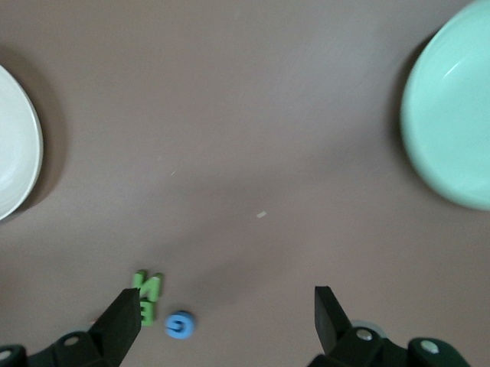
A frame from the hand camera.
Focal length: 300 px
Input: How far does the hand need to go straight ahead to be even with the pale green plate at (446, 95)? Use a full sentence.
Output: The approach depth from the fingertips to the pale green plate is about 15.3 cm.
Input: State the lateral offset of the pale green plate with respect to the gripper tips. Use a full sentence.
Output: The lateral shift required before the jaws line up with the pale green plate is 21.8 cm to the right.
